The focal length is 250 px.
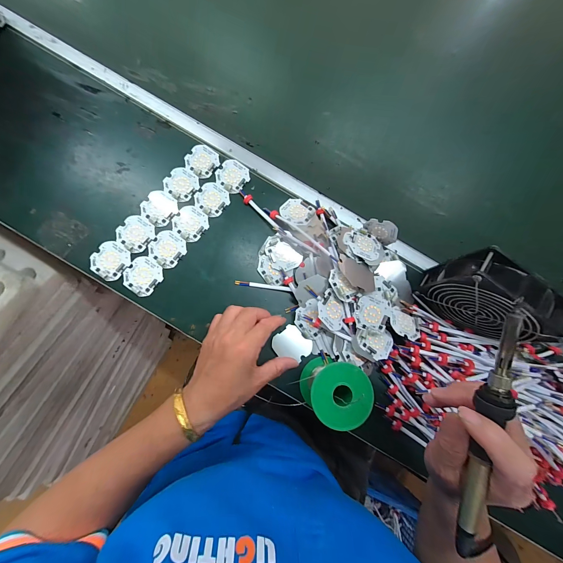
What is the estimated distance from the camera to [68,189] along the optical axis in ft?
1.17

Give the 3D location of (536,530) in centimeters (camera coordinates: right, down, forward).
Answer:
(38.5, 37.5, 38.4)

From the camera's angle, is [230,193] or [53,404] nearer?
[230,193]

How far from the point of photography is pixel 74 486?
236 millimetres

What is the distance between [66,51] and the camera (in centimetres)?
39.6

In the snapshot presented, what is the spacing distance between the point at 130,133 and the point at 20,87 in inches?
6.60

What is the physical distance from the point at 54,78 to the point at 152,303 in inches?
14.70

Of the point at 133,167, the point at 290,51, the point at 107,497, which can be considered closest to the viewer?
the point at 107,497

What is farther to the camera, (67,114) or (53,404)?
(53,404)

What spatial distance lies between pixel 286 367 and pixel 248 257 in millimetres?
156

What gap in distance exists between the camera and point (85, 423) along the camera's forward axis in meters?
0.74

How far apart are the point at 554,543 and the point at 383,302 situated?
43.1 cm

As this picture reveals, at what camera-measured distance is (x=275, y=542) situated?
0.19 meters

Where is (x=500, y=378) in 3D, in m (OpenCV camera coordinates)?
(0.149, 0.066, 0.173)

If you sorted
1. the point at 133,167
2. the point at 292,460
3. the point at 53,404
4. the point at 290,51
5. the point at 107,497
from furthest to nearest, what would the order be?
the point at 290,51 → the point at 53,404 → the point at 133,167 → the point at 292,460 → the point at 107,497

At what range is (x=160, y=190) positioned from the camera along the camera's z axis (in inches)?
14.50

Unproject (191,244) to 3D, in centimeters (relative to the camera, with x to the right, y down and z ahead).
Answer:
(-12.6, -5.3, 35.7)

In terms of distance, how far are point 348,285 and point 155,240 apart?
0.27 meters

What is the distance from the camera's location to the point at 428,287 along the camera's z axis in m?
0.34

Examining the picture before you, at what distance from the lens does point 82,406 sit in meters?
0.71

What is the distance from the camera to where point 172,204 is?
364mm

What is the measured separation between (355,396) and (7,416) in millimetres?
662

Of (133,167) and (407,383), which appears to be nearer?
(407,383)
